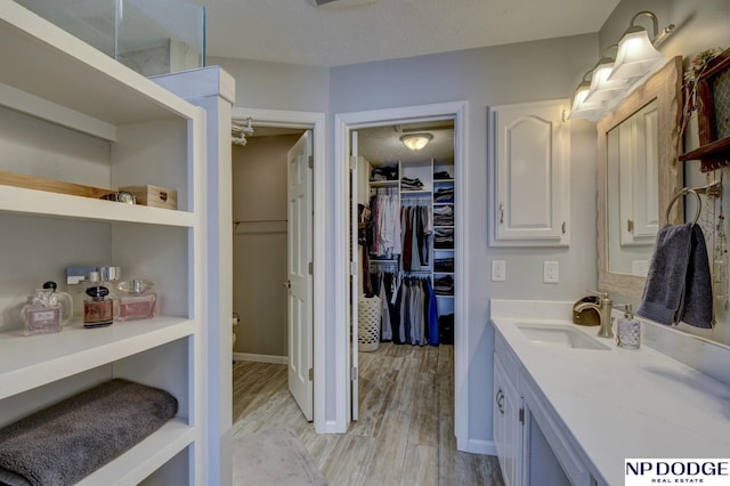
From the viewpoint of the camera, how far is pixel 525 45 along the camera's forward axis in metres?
1.88

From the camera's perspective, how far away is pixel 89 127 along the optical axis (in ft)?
2.94

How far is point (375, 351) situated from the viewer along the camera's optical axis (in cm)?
382

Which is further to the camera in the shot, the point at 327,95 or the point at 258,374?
the point at 258,374

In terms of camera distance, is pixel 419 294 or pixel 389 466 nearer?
pixel 389 466

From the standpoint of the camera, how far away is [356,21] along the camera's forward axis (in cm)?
170

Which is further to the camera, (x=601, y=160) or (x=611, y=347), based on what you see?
(x=601, y=160)

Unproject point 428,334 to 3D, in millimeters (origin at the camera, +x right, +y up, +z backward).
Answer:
(800, -1161, -4105)

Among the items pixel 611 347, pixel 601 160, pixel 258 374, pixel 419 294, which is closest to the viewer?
pixel 611 347

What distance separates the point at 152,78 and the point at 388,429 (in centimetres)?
229

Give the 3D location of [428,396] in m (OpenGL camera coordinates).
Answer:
(0.52, -1.27, -2.68)

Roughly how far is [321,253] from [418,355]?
7.15 ft

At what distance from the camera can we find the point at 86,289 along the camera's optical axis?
856mm

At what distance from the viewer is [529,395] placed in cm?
115

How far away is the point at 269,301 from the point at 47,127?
108 inches

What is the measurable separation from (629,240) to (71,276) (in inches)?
82.9

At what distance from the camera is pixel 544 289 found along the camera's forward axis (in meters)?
1.87

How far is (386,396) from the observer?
8.83ft

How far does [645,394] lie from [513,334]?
0.62 metres

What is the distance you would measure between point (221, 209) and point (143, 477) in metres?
0.66

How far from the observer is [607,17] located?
167cm

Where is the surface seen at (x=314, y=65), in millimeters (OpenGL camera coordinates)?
(-329, 1150, -2105)

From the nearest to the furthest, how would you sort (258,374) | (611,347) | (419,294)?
(611,347)
(258,374)
(419,294)
